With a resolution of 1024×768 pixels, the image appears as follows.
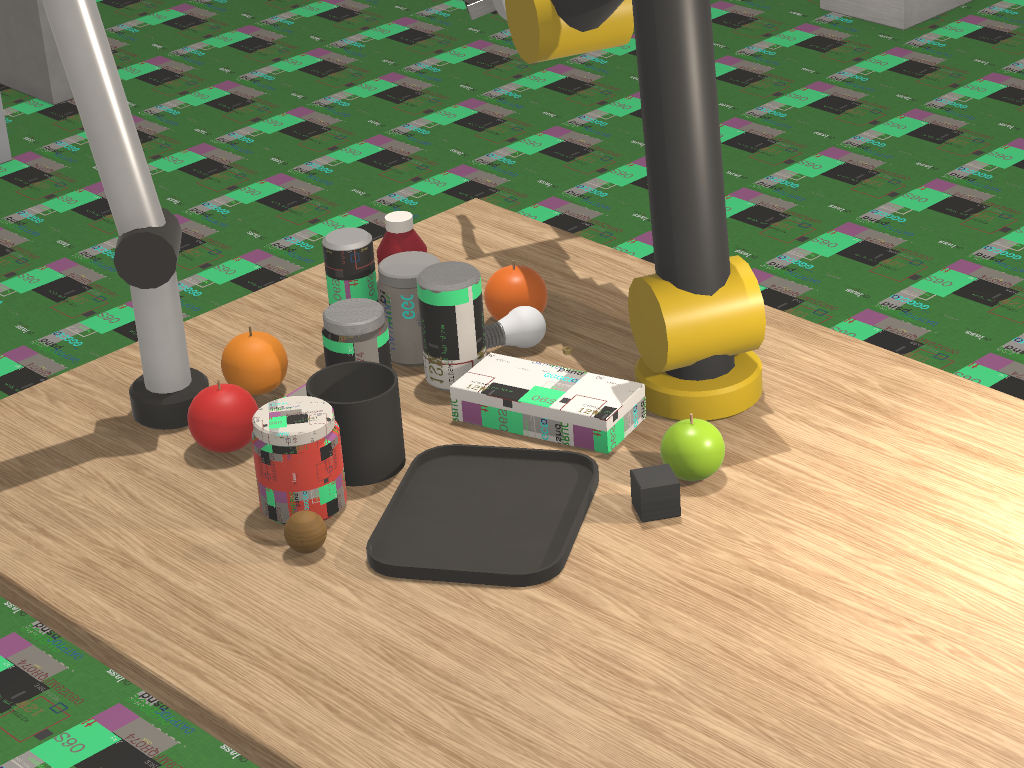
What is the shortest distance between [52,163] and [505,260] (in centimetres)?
247.7

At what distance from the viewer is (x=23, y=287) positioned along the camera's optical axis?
453.7 centimetres

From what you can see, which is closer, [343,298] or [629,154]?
[343,298]

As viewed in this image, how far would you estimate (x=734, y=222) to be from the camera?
4.588m

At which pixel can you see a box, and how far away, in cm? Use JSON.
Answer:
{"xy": [548, 402], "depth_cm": 241.4}

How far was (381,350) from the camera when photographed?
249.9 centimetres

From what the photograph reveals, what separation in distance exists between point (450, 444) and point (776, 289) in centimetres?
199.9

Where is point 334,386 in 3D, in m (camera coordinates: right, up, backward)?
(-0.175, -0.002, -2.411)

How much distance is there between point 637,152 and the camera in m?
4.924

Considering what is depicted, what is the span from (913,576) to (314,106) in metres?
3.301

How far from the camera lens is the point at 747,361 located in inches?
97.38

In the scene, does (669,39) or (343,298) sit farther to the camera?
(343,298)

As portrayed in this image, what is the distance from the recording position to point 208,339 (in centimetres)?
268.0

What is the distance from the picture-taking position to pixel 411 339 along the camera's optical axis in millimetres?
2568

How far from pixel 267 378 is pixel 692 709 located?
2.327 ft

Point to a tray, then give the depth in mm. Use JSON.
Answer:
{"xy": [484, 515], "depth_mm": 2299}

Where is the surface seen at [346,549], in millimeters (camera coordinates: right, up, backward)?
(-154, -154, -2266)

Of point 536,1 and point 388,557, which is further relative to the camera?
point 536,1

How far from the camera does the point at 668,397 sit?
7.980 ft
